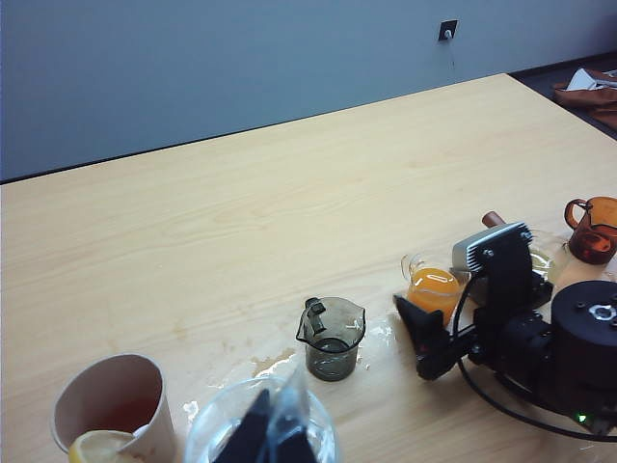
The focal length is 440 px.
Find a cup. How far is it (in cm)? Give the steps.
Position in the image: (592, 243)
Opposite edges: (590, 199), (590, 263)
Span in pixels = 263 - 199 = 64 px
Physical span ≈ 7.7 cm
Depth = focal length * physical span / span in pixels = 440 * 7.7 / 64 = 52.9 cm
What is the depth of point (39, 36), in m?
1.41
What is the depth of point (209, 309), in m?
0.47
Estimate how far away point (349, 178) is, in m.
0.64
